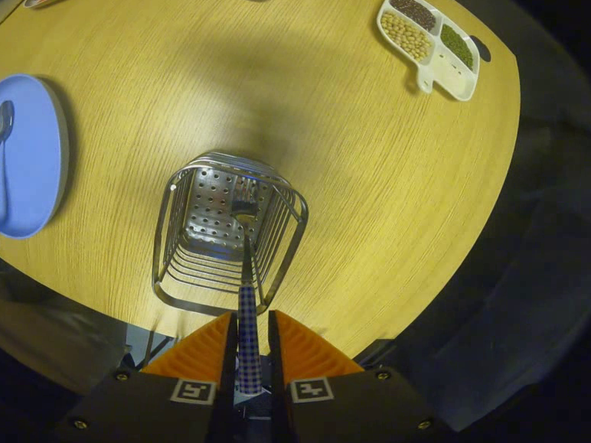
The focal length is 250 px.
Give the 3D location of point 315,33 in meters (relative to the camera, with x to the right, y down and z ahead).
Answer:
(0.030, -0.206, 0.175)

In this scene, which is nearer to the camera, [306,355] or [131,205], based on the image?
[306,355]

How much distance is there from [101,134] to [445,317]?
21.49 inches

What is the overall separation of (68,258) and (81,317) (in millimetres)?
246

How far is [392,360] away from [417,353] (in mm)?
55

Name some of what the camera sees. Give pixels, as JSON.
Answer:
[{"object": "blue plate", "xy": [33, 161]}, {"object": "fork", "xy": [245, 291]}, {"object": "wire holder", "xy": [227, 234]}]

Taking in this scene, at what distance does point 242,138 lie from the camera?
0.669 feet

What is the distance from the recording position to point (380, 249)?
0.284 m

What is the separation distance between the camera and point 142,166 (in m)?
0.192

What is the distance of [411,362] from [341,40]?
0.549 meters

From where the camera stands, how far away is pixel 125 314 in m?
0.252

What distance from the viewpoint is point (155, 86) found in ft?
0.542

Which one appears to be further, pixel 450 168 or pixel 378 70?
pixel 450 168

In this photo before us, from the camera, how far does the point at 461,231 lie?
1.024 feet

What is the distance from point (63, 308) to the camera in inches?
11.64

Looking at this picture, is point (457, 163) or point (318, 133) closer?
point (318, 133)

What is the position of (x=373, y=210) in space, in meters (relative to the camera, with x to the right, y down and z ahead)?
(0.085, -0.013, 0.262)

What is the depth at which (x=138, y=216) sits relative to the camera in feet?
0.685
